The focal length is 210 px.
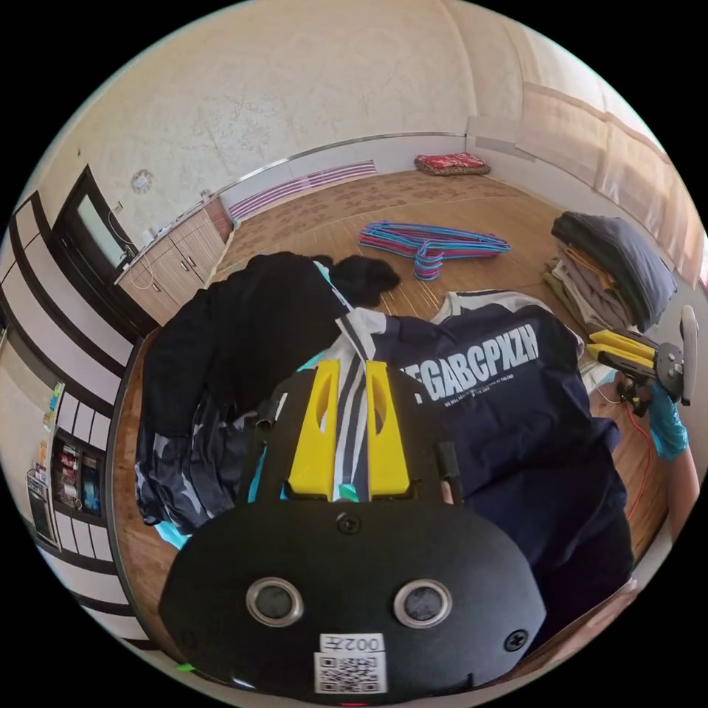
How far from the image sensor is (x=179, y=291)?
136.9cm

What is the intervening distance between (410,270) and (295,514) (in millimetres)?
614

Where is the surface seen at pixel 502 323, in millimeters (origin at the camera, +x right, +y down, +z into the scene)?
(297, -73, 361)

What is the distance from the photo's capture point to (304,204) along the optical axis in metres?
1.232

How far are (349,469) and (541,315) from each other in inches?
18.65

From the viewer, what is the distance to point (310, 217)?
1.028 m

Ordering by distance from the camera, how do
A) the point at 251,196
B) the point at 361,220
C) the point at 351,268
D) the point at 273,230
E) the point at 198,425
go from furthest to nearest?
the point at 251,196
the point at 273,230
the point at 361,220
the point at 351,268
the point at 198,425

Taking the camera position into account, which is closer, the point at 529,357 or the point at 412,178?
the point at 529,357

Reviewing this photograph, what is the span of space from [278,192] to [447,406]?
1973mm

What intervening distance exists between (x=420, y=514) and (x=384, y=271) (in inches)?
20.23

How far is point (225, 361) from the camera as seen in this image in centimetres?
37.8

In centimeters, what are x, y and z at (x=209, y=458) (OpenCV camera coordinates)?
(-23.7, 15.9, 26.0)

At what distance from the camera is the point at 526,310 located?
0.355 meters

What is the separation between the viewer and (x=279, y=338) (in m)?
0.374

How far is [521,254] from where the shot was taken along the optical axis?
527mm

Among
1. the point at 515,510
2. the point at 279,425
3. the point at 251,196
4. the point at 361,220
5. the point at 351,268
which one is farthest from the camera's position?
the point at 251,196

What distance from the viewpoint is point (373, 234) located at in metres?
0.635

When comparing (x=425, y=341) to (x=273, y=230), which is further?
(x=273, y=230)

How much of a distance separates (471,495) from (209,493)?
0.405m

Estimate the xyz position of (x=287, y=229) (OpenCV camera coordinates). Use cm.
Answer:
(-38.9, -71.7, 98.8)

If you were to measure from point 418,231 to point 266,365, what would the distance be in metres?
0.606

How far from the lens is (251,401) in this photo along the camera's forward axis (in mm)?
322

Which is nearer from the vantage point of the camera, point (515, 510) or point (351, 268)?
point (515, 510)
